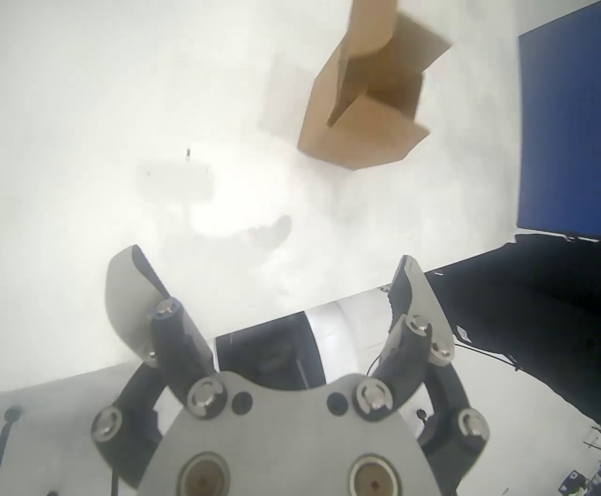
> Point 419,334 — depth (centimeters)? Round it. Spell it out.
eight centimetres
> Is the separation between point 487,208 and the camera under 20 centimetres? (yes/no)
no
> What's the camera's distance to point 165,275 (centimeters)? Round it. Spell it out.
twenty-four centimetres
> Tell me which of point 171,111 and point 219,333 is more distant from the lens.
point 219,333
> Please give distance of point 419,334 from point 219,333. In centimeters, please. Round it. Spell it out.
twenty-five centimetres
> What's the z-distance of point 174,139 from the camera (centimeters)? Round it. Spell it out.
twenty-two centimetres
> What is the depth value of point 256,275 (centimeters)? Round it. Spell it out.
twenty-seven centimetres
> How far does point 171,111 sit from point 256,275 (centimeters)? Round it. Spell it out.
nineteen centimetres
